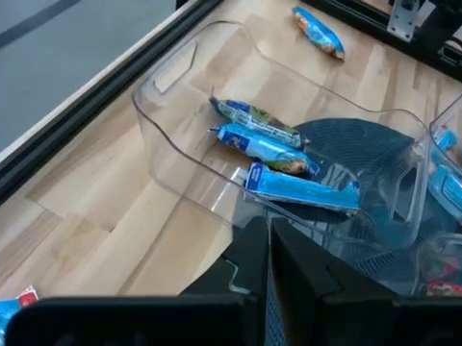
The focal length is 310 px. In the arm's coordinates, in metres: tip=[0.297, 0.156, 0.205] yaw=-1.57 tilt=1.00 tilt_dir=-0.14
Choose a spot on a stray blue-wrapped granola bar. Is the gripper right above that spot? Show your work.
Stray blue-wrapped granola bar: at (277, 186)
Where the gripper would land: (206, 333)
Offset right in the image ≈ 0.063 m
Offset up in the image ≈ 0.137 m
Image right, in the arm's axes = (cos(yaw), sin(yaw)) = (cos(-1.57), sin(-1.57)) = (0.001, -1.000)
Image up, in the arm's axes = (-sin(yaw), cos(yaw)) = (1.000, 0.001)
Move = offset right × image right + offset up × image up = 0.063 × (0.001, -1.000) + 0.137 × (1.000, 0.001) = (0.137, -0.063) m
Goal = tip + move = (0.297, 0.156) + (0.137, -0.063) = (0.434, 0.093) m
Distance to move = √(0.137² + (-0.063)²) = 0.151 m
Lined up (within 0.02 m)? 0.151 ≥ 0.02, so no
